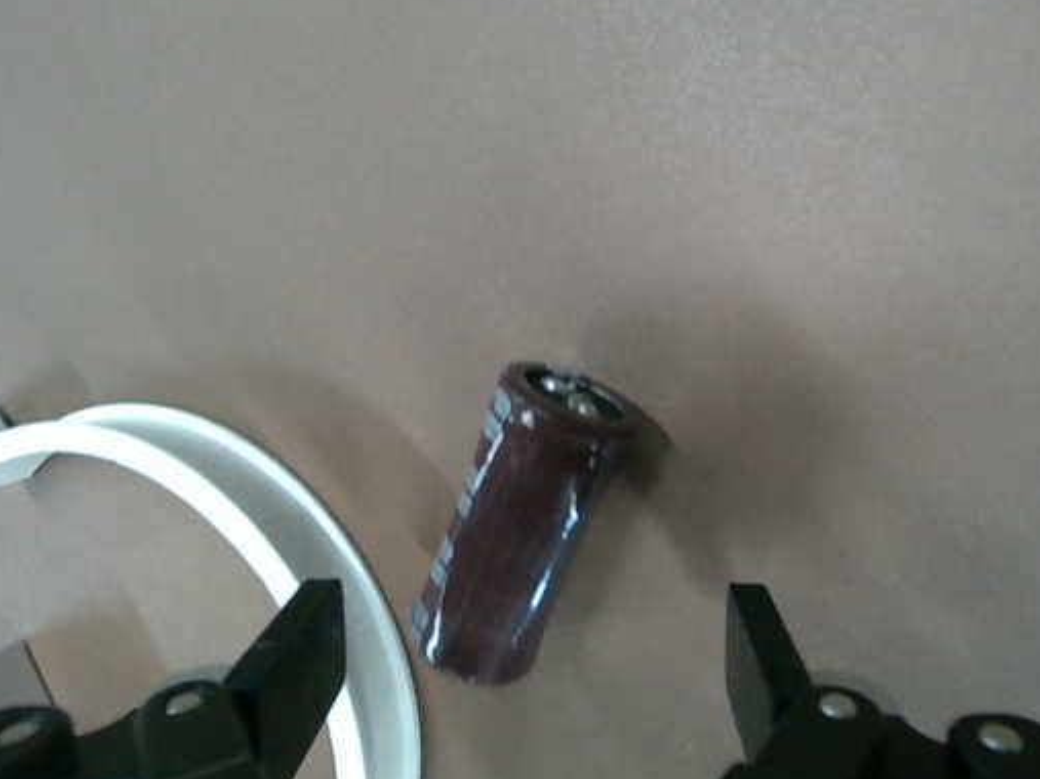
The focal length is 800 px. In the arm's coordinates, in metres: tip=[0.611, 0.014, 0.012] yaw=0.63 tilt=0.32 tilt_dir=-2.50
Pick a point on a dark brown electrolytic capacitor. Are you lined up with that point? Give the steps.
Dark brown electrolytic capacitor: pixel (526, 523)
Where the gripper would land: (533, 637)
Gap right in the image ≈ 0.003 m
Gap up in the image ≈ 0.028 m
Image right, in the arm's axes = (cos(yaw), sin(yaw)) = (cos(0.63), sin(0.63)) = (0.808, 0.589)
Image up, in the arm's axes = (-sin(yaw), cos(yaw)) = (-0.589, 0.808)
Move = gap right × image right + gap up × image up = 0.003 × (0.808, 0.589) + 0.028 × (-0.589, 0.808) = (-0.014, 0.024) m
New position = tip + move = (0.611, 0.014) + (-0.014, 0.024) = (0.597, 0.038) m
Length of the move = √((-0.014)² + 0.024²) = 0.028 m
Lined up (within 0.02 m)? 0.028 ≥ 0.02, so no
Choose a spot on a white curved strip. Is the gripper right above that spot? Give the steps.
White curved strip: pixel (310, 534)
Where the gripper would land: (533, 637)
Gap right in the image ≈ -0.061 m
Gap up in the image ≈ 0.013 m
Image right, in the arm's axes = (cos(yaw), sin(yaw)) = (cos(0.63), sin(0.63)) = (0.808, 0.589)
Image up, in the arm's axes = (-sin(yaw), cos(yaw)) = (-0.589, 0.808)
Move = gap right × image right + gap up × image up = -0.061 × (0.808, 0.589) + 0.013 × (-0.589, 0.808) = (-0.057, -0.025) m
New position = tip + move = (0.611, 0.014) + (-0.057, -0.025) = (0.554, -0.011) m
Length of the move = √((-0.057)² + (-0.025)²) = 0.062 m
Lined up (within 0.02 m)? 0.062 ≥ 0.02, so no
